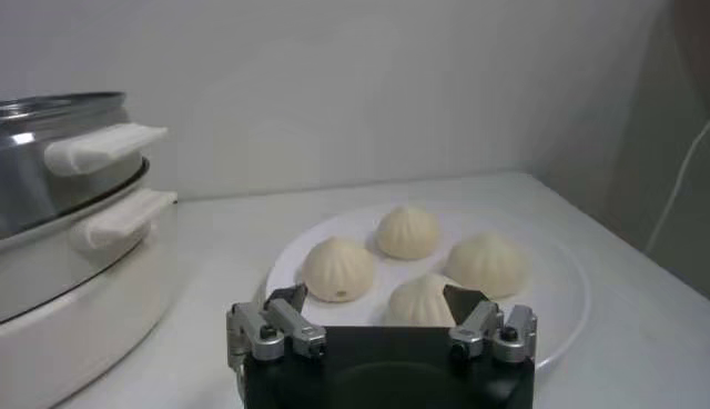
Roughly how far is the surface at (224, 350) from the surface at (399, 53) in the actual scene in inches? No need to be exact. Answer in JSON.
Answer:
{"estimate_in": 19}
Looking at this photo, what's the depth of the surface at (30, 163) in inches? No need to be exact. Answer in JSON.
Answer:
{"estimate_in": 9}
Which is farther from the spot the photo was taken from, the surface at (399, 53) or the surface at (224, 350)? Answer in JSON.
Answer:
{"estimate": "surface at (399, 53)"}
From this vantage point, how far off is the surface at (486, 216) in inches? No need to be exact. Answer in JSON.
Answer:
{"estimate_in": 20}
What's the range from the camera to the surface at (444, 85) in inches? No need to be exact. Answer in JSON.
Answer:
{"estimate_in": 24}
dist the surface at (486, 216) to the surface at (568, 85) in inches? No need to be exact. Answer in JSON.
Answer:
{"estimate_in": 12}
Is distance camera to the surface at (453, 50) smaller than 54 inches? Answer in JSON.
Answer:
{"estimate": true}
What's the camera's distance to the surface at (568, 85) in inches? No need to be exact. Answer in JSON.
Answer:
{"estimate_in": 24}
